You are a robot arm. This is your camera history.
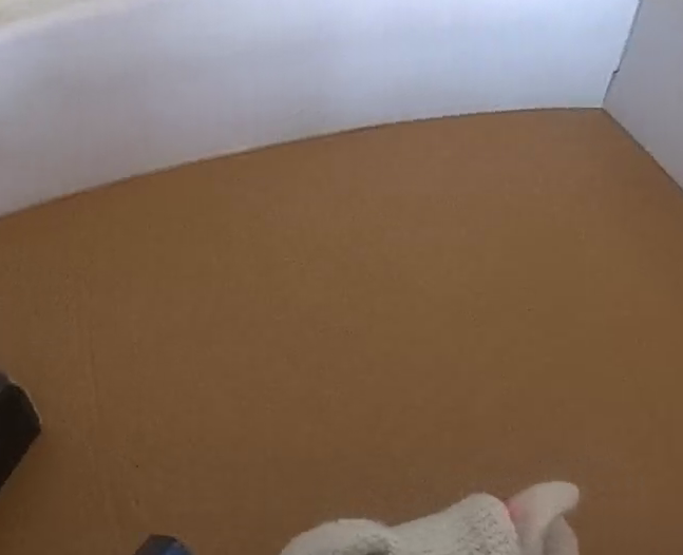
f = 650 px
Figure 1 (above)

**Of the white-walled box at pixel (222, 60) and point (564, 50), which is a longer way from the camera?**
point (564, 50)

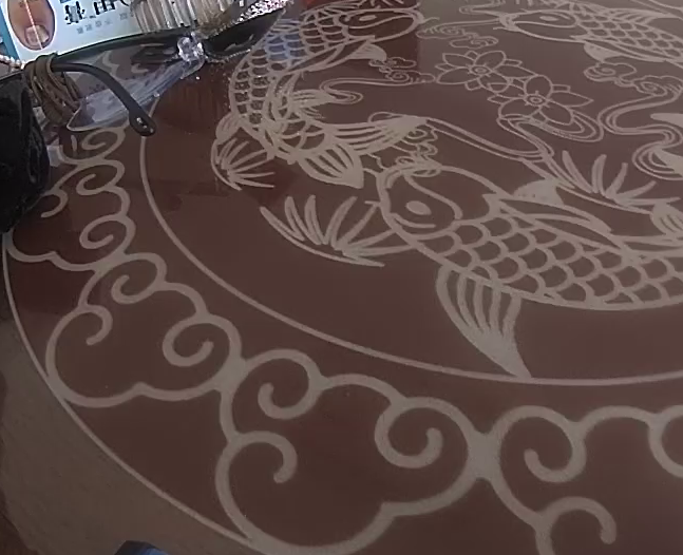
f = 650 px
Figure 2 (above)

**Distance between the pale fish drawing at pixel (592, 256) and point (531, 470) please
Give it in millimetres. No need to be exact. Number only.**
62

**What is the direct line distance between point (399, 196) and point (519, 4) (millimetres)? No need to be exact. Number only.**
145

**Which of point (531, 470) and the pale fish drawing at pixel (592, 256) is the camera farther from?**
pale fish drawing at pixel (592, 256)

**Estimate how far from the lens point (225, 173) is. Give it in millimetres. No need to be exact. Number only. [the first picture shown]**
322

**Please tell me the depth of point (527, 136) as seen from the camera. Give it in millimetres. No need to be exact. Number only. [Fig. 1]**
351

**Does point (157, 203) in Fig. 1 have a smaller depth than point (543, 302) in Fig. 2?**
No.

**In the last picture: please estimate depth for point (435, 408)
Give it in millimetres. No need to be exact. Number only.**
131

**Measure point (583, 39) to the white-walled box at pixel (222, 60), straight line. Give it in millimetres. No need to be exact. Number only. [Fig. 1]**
201

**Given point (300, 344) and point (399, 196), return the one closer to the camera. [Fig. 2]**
point (300, 344)

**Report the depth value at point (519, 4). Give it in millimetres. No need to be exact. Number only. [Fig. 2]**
264

